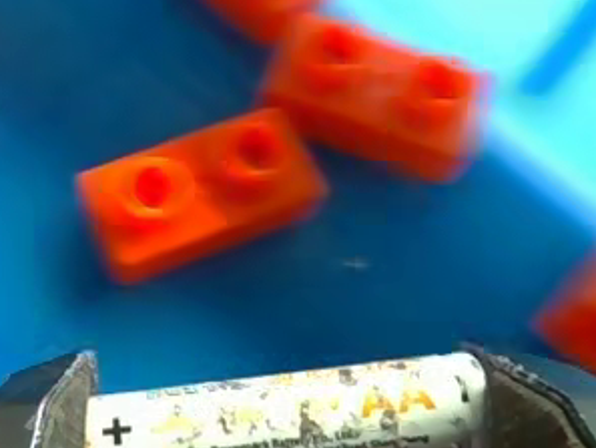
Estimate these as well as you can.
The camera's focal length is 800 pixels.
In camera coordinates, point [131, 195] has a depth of 11.1 centimeters.
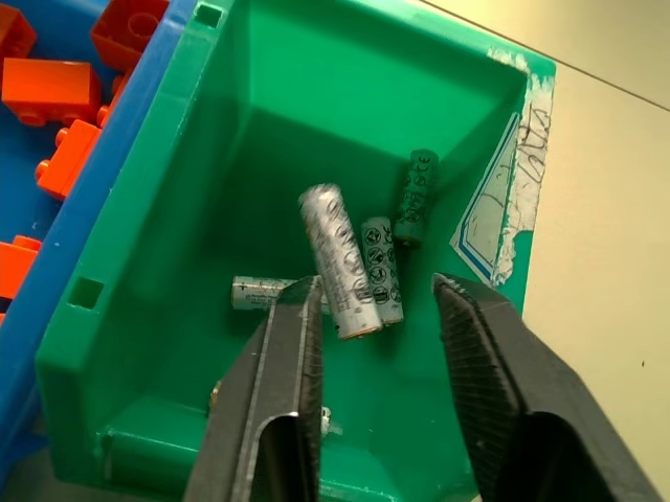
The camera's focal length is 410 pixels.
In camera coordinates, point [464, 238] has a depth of 15.5 centimeters.
